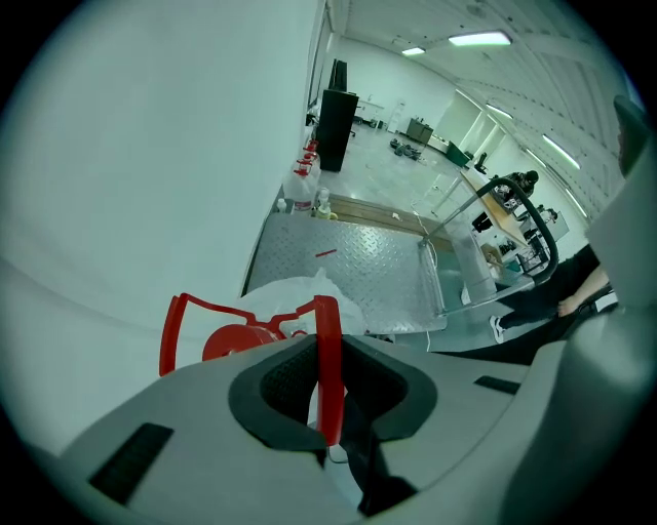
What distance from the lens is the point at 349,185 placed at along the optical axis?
202.5 cm

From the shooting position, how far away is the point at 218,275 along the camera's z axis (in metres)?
0.48

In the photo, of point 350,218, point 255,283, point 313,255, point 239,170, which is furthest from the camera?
point 350,218

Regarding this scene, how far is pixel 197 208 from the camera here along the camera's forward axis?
12.91 inches

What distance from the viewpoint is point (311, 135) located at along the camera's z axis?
2.10 meters

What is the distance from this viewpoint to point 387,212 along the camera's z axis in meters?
1.71

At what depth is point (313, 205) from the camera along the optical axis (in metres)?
1.44

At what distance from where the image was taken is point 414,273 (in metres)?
0.87

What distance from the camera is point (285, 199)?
4.042 feet

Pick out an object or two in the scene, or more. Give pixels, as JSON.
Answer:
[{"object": "red cap", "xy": [231, 344]}]

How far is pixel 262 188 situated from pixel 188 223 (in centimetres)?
53.7

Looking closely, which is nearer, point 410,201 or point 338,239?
point 338,239

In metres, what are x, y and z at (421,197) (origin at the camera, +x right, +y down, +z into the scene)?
(1.596, -1.108, 2.303)

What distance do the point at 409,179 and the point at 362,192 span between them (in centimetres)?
133.7

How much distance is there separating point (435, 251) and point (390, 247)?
65.7 cm

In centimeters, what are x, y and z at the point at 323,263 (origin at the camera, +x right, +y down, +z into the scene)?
(-2.2, 0.6, 79.0)

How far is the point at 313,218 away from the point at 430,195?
2.68m
